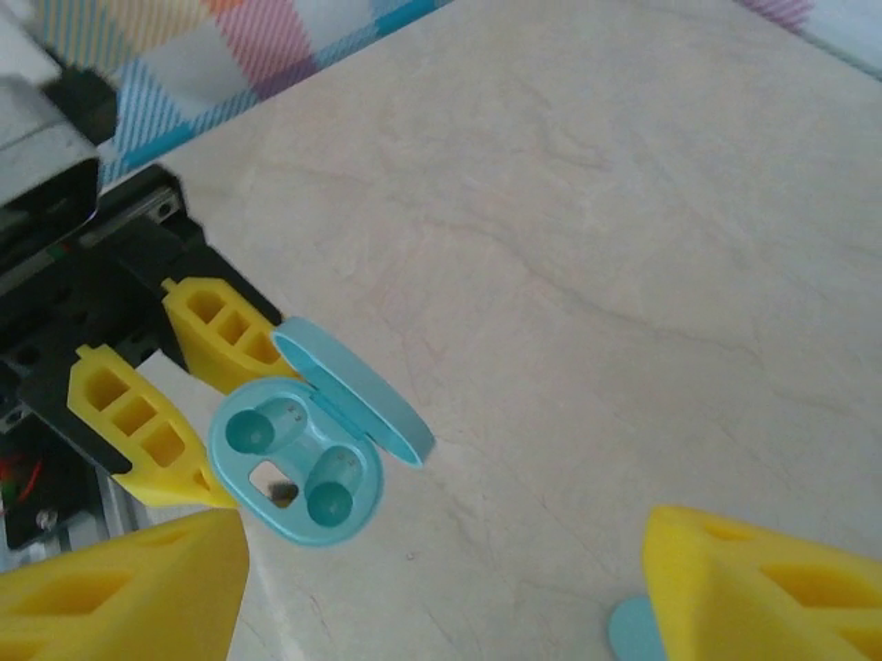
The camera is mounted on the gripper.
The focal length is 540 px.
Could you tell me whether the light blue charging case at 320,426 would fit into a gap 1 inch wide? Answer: No
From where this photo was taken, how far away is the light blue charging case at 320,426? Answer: 6.8 inches
